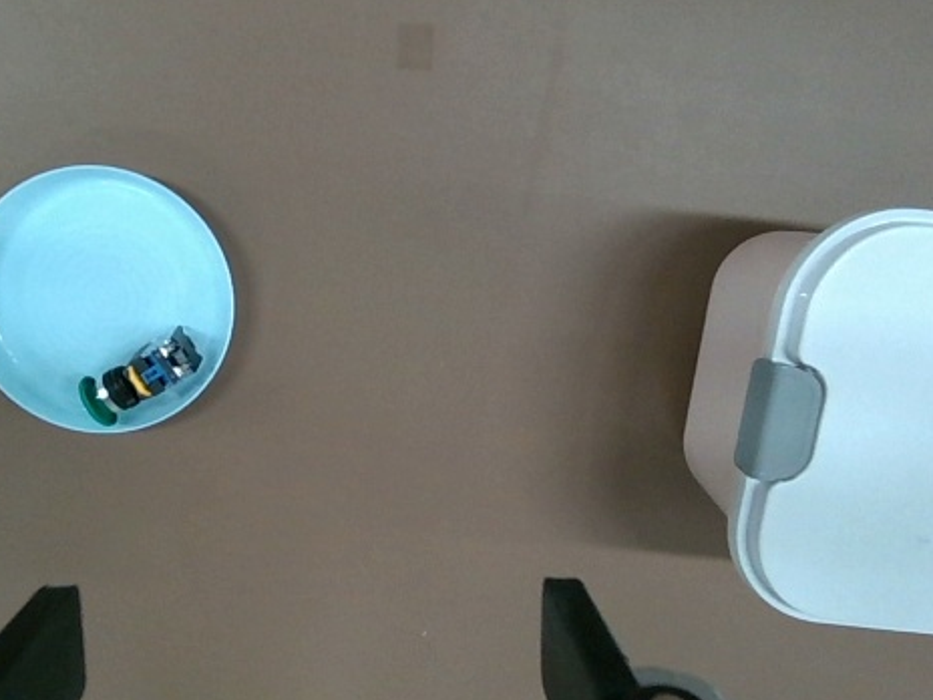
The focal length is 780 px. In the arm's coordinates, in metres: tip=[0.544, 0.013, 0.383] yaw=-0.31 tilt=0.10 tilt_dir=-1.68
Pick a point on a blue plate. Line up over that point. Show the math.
Blue plate: pixel (89, 262)
Going straight down, the gripper lands at: (339, 286)
Error right in the picture ≈ -0.173 m
Error up in the picture ≈ 0.020 m
Picture right, in the arm's axes = (cos(yaw), sin(yaw)) = (cos(-0.31), sin(-0.31)) = (0.952, -0.305)
Picture up, in the arm's axes = (-sin(yaw), cos(yaw)) = (0.305, 0.952)
Move = error right × picture right + error up × picture up = -0.173 × (0.952, -0.305) + 0.020 × (0.305, 0.952) = (-0.159, 0.072) m
New position = tip + move = (0.544, 0.013) + (-0.159, 0.072) = (0.385, 0.085) m
Length of the move = √((-0.159)² + 0.072²) = 0.175 m
Lined up to begin with (within 0.02 m)? 0.175 ≥ 0.02, so no
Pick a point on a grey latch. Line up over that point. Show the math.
Grey latch: pixel (787, 395)
Going straight down, the gripper lands at: (339, 286)
Error right in the picture ≈ 0.234 m
Error up in the picture ≈ -0.035 m
Picture right, in the arm's axes = (cos(yaw), sin(yaw)) = (cos(-0.31), sin(-0.31)) = (0.952, -0.305)
Picture up, in the arm's axes = (-sin(yaw), cos(yaw)) = (0.305, 0.952)
Move = error right × picture right + error up × picture up = 0.234 × (0.952, -0.305) + (-0.035) × (0.305, 0.952) = (0.212, -0.105) m
New position = tip + move = (0.544, 0.013) + (0.212, -0.105) = (0.756, -0.092) m
Length of the move = √(0.212² + (-0.105)²) = 0.237 m
Lined up to begin with (within 0.02 m)? 0.237 ≥ 0.02, so no
